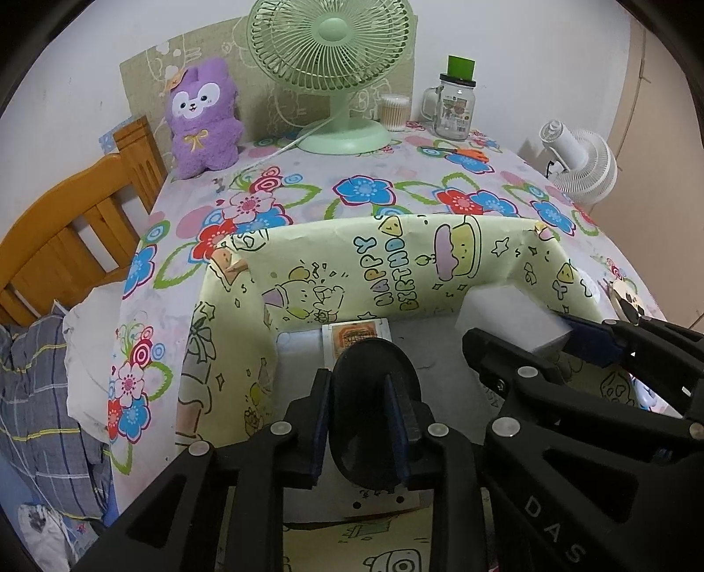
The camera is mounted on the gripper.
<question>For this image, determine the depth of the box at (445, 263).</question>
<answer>Roughly 0.151m.</answer>
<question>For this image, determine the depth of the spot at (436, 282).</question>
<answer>Roughly 0.162m.</answer>
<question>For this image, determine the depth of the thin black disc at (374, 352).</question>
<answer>Roughly 0.119m.</answer>
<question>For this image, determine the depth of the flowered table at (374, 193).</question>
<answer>Roughly 0.313m.</answer>
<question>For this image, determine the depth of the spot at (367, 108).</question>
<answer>Roughly 0.473m.</answer>
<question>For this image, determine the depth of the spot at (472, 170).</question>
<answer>Roughly 0.368m.</answer>
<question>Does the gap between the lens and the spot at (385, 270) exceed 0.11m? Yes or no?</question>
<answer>Yes.</answer>
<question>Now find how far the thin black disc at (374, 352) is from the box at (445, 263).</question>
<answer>Roughly 0.071m.</answer>
